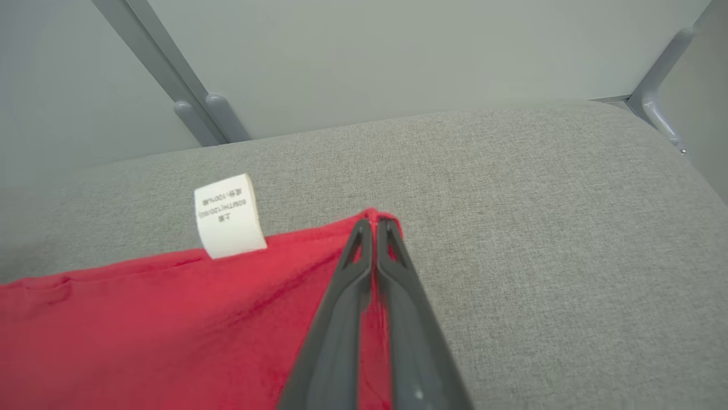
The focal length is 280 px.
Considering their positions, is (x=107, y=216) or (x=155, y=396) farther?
(x=107, y=216)

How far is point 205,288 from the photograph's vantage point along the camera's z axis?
15.4 cm

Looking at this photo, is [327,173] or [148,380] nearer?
[148,380]

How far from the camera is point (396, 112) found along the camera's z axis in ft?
2.00

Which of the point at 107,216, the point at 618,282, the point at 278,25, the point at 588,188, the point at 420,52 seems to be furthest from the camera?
the point at 420,52

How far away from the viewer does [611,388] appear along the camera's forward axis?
141 mm

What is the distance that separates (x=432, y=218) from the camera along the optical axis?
0.667 ft

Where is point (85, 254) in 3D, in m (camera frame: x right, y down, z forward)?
(-0.218, 0.039, 0.211)

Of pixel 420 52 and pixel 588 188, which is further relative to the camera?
pixel 420 52

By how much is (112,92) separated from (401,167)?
0.60 meters

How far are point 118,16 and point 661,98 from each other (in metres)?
1.07

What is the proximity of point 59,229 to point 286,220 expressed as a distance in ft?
0.68

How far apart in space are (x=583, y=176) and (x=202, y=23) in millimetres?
546

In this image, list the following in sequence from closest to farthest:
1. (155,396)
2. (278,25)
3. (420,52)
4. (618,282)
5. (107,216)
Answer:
(155,396) < (618,282) < (107,216) < (278,25) < (420,52)

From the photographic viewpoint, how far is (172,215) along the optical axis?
226 mm

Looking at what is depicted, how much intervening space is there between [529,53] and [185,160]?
598 millimetres

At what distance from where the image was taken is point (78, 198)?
0.830ft

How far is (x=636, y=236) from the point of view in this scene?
18.7 centimetres

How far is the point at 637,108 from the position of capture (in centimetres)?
63.9

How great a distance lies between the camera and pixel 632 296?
165 mm

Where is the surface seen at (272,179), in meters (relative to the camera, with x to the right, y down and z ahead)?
(-0.078, -0.022, 0.241)

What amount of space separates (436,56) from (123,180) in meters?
0.51

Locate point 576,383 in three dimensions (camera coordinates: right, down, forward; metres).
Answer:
(0.112, 0.095, 0.143)
